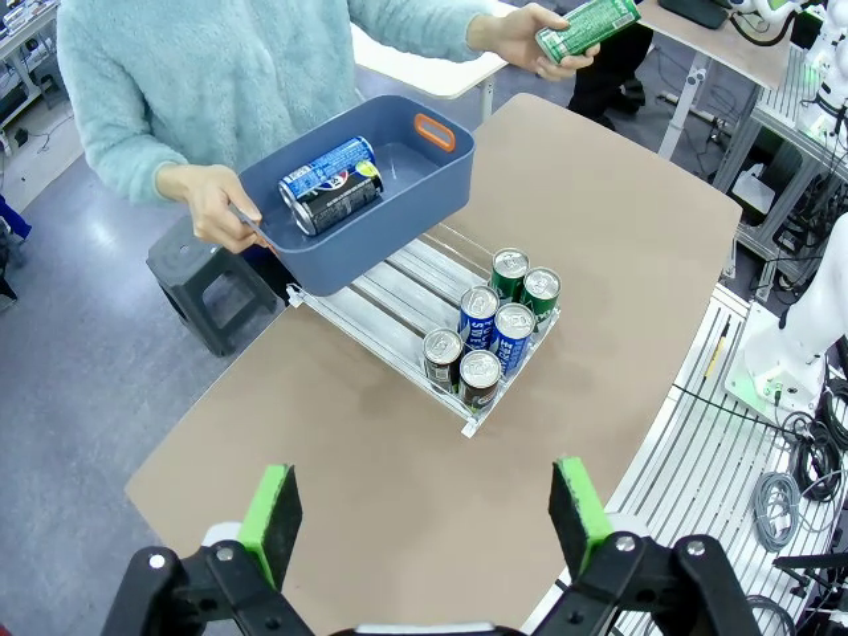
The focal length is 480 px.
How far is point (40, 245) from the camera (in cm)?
211.7
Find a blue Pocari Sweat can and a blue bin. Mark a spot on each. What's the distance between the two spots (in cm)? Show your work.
Blue Pocari Sweat can: pixel (478, 305), depth ≈ 61.6 cm
Blue bin: pixel (425, 153), depth ≈ 69.4 cm
Offset across the image ≈ 24.5 cm
Depth offset = 69.4 − 61.6 = 7.8 cm
Straight-line distance = √(offset across the image² + depth offset²) = √(24.5² + 7.8²) = 25.7 cm
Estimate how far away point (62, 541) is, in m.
1.358
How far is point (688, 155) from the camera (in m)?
2.235
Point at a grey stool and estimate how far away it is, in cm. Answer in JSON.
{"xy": [183, 264], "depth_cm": 145.0}
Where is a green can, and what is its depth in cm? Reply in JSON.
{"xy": [596, 20], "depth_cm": 48.3}
